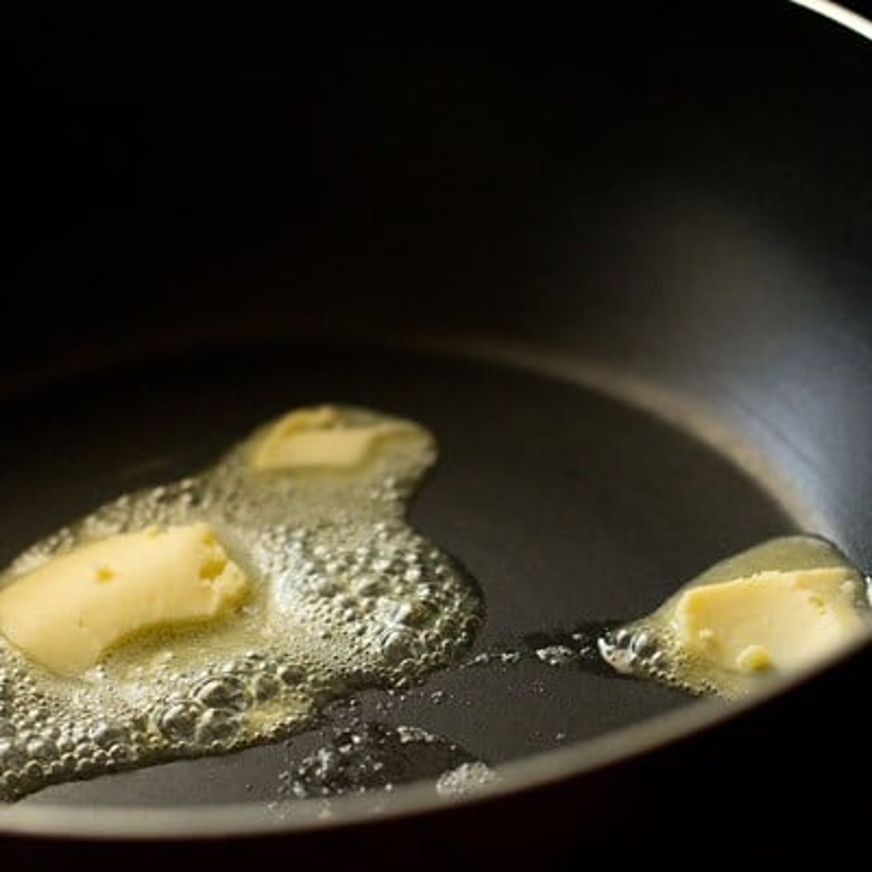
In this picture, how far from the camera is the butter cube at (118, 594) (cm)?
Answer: 46.0
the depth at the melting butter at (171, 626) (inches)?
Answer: 18.1
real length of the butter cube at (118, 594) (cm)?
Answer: 3.9
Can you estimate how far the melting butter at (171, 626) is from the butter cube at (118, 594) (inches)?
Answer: 0.4
